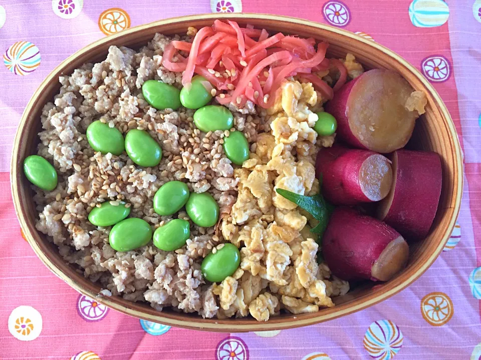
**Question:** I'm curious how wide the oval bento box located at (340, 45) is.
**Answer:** Approx. 12.3 cm.

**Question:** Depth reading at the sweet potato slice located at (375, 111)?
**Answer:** Approx. 20.0 cm.

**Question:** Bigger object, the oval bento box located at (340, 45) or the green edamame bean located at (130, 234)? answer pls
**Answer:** The oval bento box.

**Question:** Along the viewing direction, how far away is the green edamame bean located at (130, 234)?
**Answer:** Approx. 18.2 cm.

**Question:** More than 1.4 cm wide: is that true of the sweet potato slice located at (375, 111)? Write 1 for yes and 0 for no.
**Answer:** 1

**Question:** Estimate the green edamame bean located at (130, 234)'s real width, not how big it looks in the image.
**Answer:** Approx. 1.2 cm.

